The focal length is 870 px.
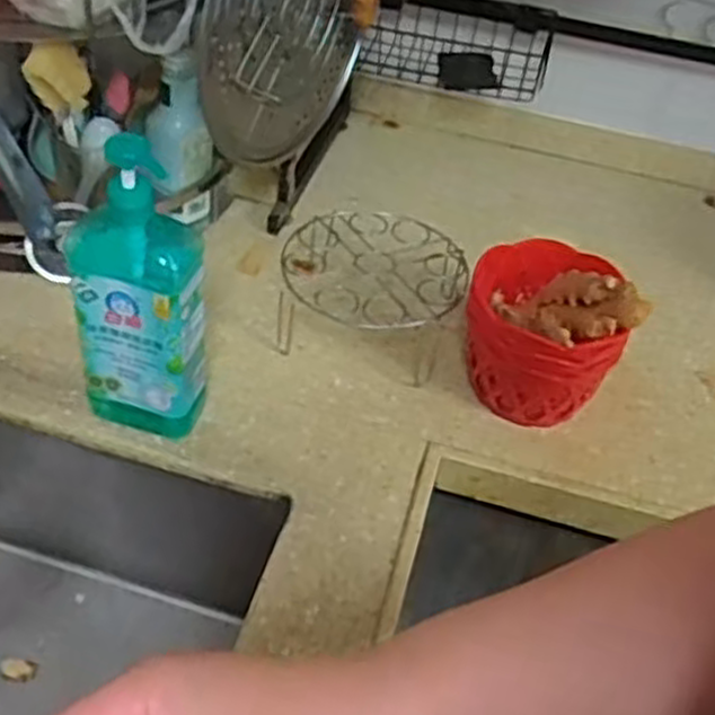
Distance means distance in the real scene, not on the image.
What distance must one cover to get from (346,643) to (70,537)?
37.3cm

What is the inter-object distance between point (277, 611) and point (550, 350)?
0.310 metres

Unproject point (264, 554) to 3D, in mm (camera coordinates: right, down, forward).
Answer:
(-87, 182, 832)

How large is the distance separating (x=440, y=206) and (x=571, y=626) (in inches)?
31.32

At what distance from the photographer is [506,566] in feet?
3.036

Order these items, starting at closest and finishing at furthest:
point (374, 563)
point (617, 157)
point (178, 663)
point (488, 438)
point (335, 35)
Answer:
point (178, 663)
point (374, 563)
point (488, 438)
point (335, 35)
point (617, 157)

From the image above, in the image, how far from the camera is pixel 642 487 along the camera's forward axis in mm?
804

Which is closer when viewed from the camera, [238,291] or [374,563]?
[374,563]

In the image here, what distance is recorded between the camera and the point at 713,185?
3.778 ft

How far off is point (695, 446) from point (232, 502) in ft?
1.451

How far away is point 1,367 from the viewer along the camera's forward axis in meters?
0.828

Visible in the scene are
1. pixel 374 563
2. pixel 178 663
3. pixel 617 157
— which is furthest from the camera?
pixel 617 157

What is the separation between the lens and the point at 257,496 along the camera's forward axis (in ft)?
2.541

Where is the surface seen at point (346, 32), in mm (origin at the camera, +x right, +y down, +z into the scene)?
(-12, -353, 926)

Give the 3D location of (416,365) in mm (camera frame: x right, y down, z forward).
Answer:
(60, 8, 883)

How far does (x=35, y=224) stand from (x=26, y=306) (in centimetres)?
8.9

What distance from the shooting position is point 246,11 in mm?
736

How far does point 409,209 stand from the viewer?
111.2 centimetres

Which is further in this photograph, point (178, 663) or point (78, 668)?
point (78, 668)

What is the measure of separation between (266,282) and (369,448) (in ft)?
0.806

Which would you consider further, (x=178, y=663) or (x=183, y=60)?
(x=183, y=60)

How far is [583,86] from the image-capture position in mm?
1098

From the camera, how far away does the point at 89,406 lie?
79.1 cm
